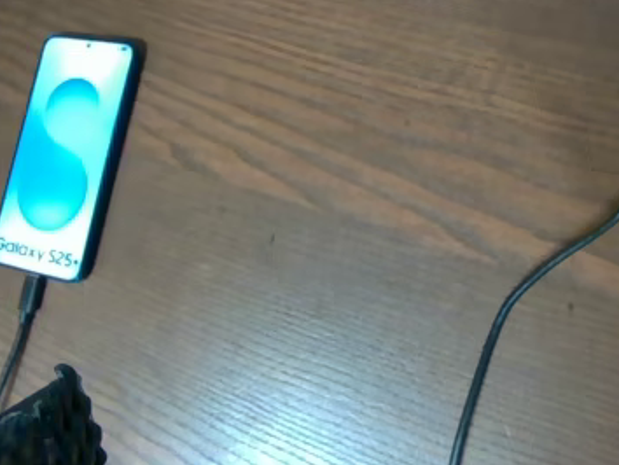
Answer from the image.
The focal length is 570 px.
> Work out how far left or right the phone at (91, 65) is from the claw. [cm]
left 17.4 centimetres
> How far forward must the end effector still travel before its fingertips draw level with the phone at (91, 65)? [cm]
about 29.8 centimetres
